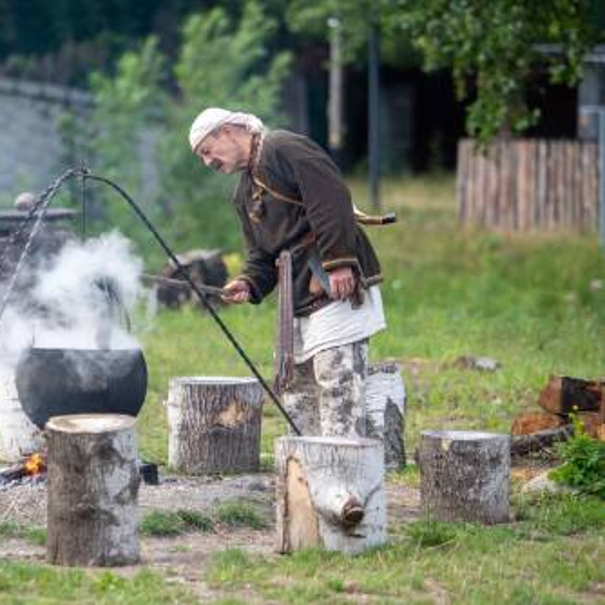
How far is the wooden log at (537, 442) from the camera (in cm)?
2000.0
